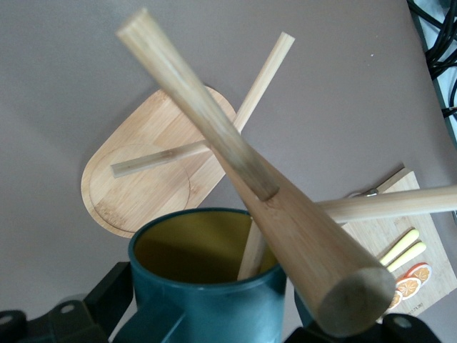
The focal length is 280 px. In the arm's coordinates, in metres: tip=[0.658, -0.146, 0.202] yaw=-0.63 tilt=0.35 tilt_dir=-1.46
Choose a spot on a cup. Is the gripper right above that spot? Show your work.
Cup: pixel (186, 254)
Where the gripper would land: (207, 259)
Error right in the picture ≈ -0.014 m
Error up in the picture ≈ 0.005 m
Picture right, in the arm's axes = (cos(yaw), sin(yaw)) = (cos(-0.63), sin(-0.63)) = (0.808, -0.589)
Picture up, in the arm's axes = (-sin(yaw), cos(yaw)) = (0.589, 0.808)
Move = error right × picture right + error up × picture up = -0.014 × (0.808, -0.589) + 0.005 × (0.589, 0.808) = (-0.008, 0.012) m
New position = tip + move = (0.658, -0.146) + (-0.008, 0.012) = (0.650, -0.134) m
Length of the move = √((-0.008)² + 0.012²) = 0.014 m
Lined up (within 0.02 m)? 0.014 < 0.02, so yes
